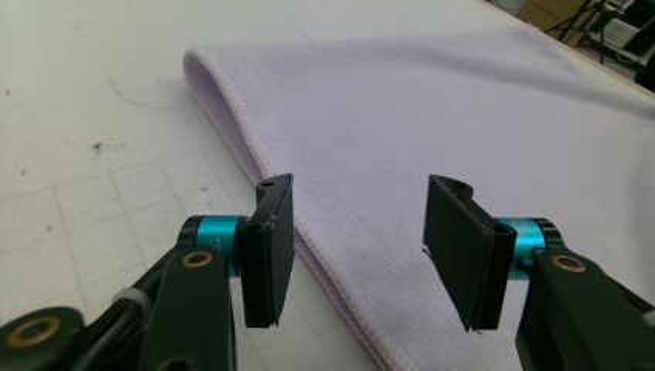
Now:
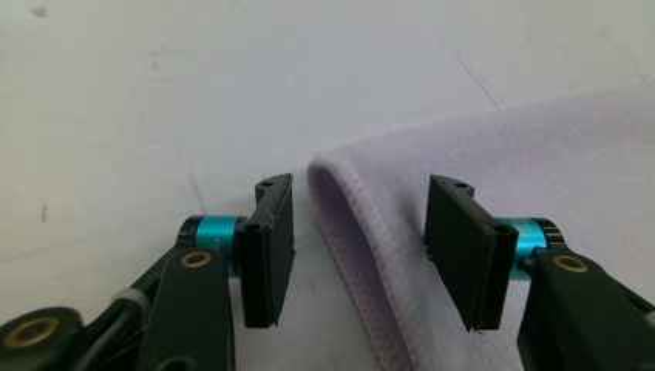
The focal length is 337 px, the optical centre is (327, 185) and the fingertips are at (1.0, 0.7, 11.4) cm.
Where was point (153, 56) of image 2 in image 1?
[76, 23]
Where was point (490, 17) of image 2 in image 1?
[323, 9]
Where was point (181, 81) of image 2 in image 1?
[98, 36]
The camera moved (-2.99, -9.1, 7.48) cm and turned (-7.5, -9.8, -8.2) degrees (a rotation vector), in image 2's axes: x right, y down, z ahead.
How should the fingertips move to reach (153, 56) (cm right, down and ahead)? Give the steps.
In image 1: (76, 23)
Lens distortion: small
With the camera's turn undone = (76, 23) rotated by (7.5, 9.8, 8.2) degrees = (168, -45)
Shift in y = -45 - 56 = -101 px
Pixels from centre = -45 - 185 = -230 px
Depth = (focal length * move down - pixels from centre * move ahead) / shift = (337 * (-9.1) - (-230) * 7.48) / (-101) = (-3066.7 - (-1720.4)) / (-101) = -1346.3 / (-101) = 13.3 cm
Right of the camera = (x - centre x) * depth / focal length = (153 - 327) * 13.3 / 337 = -6.9 cm
Down from the camera = (y - centre y) * depth / focal length = (56 - 185) * 13.3 / 337 = -5.1 cm
Offset = (right, down, depth) - fingertips = (-6.9, -5.1, 13.3) - (1.0, 0.7, 11.4) = (-7.9, -5.8, 1.9) cm
Would the fingertips close on that exact spot? no
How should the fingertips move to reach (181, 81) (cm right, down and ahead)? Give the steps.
In image 1: (98, 36)
Lens distortion: small
With the camera's turn undone = (98, 36) rotated by (7.5, 9.8, 8.2) degrees = (186, -31)
Shift in y = -31 - 81 = -112 px
Pixels from centre = -31 - 185 = -216 px
Depth = (focal length * move down - pixels from centre * move ahead) / shift = (337 * (-9.1) - (-216) * 7.48) / (-112) = (-3066.7 - (-1615.68)) / (-112) = -1451.02 / (-112) = 13.0 cm
Right of the camera = (x - centre x) * depth / focal length = (181 - 327) * 13.0 / 337 = -5.6 cm
Down from the camera = (y - centre y) * depth / focal length = (81 - 185) * 13.0 / 337 = -4.0 cm
Offset = (right, down, depth) - fingertips = (-5.6, -4.0, 13.0) - (1.0, 0.7, 11.4) = (-6.6, -4.7, 1.6) cm
Would the fingertips close on that exact spot? no
